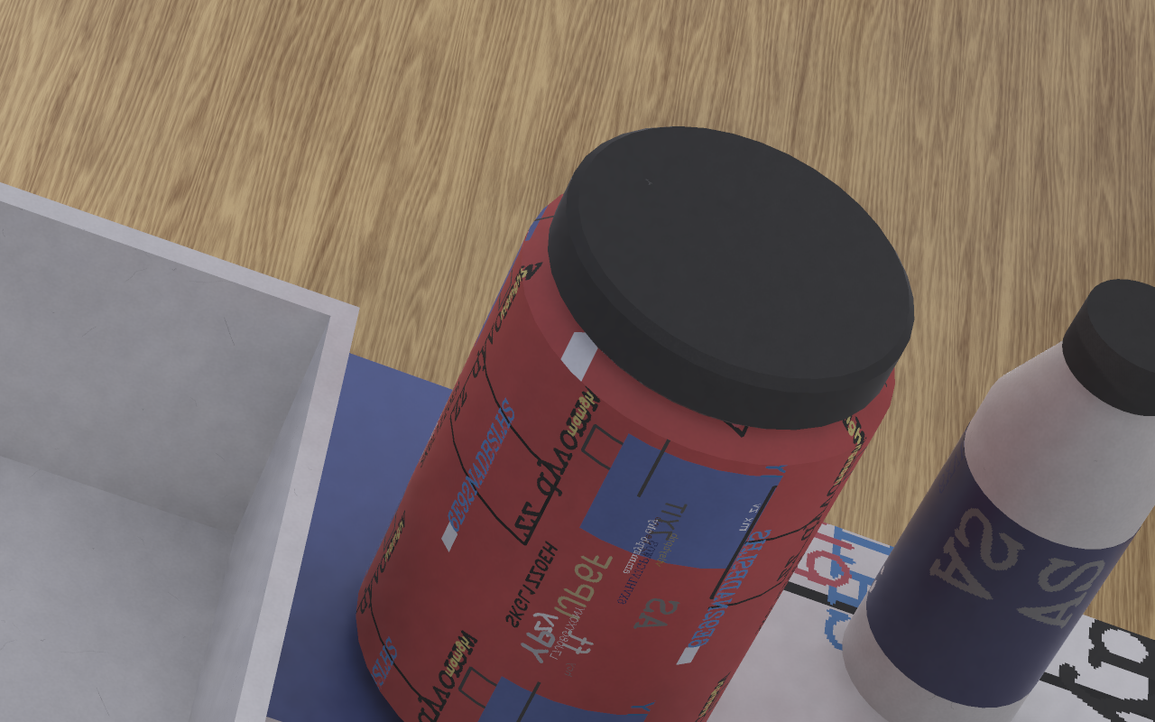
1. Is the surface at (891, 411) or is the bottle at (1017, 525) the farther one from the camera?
The surface at (891, 411)
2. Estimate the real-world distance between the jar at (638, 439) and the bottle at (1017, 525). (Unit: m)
Roughly 0.13 m
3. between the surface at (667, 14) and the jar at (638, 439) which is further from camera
The surface at (667, 14)
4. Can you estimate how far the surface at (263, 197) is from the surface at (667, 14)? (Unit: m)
Roughly 0.35 m
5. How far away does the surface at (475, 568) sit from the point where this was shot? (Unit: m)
Roughly 0.82 m
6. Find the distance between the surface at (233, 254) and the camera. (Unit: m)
Roughly 1.97 m
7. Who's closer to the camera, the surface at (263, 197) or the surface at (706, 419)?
The surface at (706, 419)
